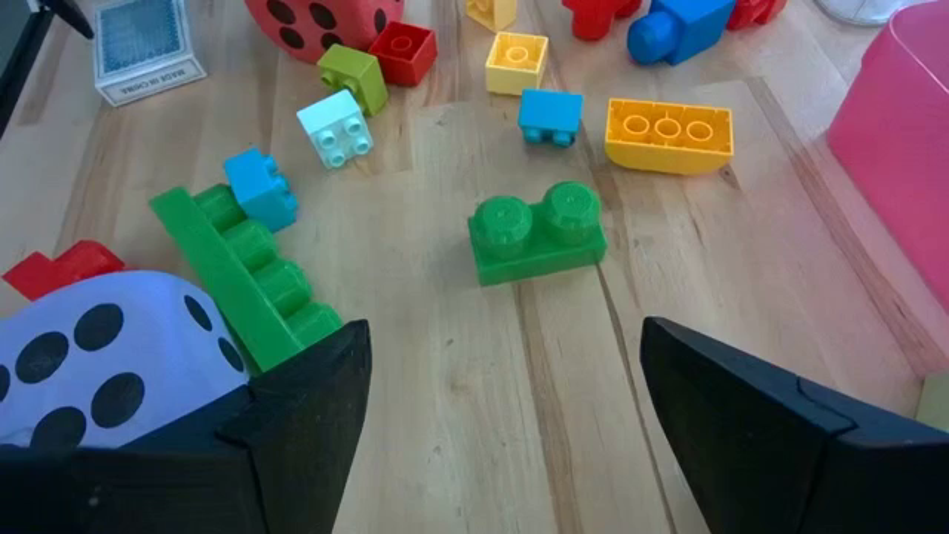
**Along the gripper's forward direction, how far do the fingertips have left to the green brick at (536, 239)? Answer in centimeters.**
12.1 cm

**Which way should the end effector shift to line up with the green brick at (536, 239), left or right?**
right

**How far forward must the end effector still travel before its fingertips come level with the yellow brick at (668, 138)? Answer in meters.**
0.162 m

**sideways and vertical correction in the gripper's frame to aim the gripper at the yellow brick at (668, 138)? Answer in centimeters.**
right 9.0 cm, up 3.0 cm

